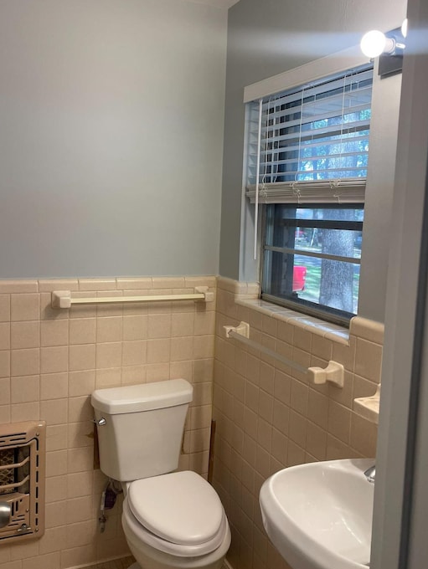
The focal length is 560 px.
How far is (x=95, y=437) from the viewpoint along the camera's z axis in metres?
2.48

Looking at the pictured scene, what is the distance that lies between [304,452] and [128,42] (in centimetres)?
179

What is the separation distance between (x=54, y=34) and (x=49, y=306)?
3.59ft

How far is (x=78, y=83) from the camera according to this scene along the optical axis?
7.54 feet

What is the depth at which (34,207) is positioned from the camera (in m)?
2.29

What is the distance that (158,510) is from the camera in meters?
2.06

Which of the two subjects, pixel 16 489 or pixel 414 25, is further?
pixel 16 489

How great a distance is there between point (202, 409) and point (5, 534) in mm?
984

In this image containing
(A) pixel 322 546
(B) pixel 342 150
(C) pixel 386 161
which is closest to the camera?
(A) pixel 322 546

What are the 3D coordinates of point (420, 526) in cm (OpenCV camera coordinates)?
(20, 23, 54)

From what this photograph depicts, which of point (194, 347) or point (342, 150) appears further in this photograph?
point (194, 347)

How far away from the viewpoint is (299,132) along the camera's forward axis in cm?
214

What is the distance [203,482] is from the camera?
7.50 ft

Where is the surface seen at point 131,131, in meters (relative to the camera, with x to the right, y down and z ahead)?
(-0.36, -0.66, 2.41)

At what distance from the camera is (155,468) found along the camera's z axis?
243 centimetres

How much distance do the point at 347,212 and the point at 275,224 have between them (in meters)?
0.51

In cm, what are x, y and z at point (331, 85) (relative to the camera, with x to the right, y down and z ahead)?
(41, -69, 193)

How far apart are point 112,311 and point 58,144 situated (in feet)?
2.42

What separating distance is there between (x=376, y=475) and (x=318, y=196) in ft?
4.90

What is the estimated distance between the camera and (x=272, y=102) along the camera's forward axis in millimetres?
2286

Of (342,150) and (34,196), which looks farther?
(34,196)

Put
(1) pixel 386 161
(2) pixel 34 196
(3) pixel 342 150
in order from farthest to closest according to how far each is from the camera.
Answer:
(2) pixel 34 196 > (3) pixel 342 150 > (1) pixel 386 161

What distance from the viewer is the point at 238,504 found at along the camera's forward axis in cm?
250
